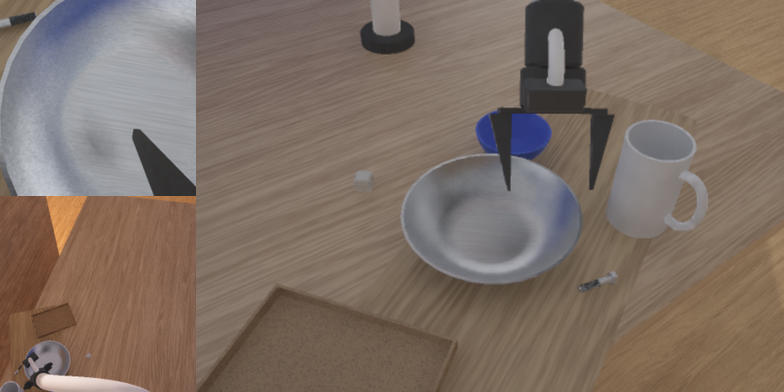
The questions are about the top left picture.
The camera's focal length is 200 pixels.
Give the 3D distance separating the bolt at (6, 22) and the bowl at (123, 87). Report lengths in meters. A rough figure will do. 0.11
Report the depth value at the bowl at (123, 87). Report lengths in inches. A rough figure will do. 6
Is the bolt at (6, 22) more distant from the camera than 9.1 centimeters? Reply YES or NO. YES.
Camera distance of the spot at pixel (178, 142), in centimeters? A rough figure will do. 16
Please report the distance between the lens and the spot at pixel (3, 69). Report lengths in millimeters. 151
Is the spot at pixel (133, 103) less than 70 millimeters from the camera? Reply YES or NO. NO.
